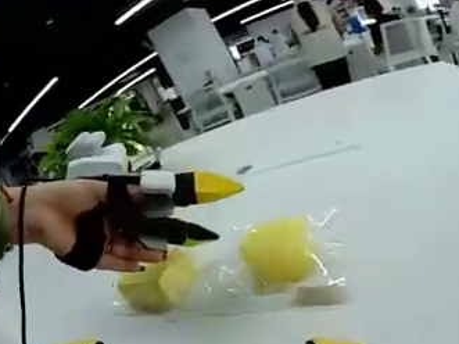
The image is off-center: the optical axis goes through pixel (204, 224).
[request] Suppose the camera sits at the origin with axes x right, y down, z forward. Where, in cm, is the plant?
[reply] [-24.5, -28.1, 84.1]
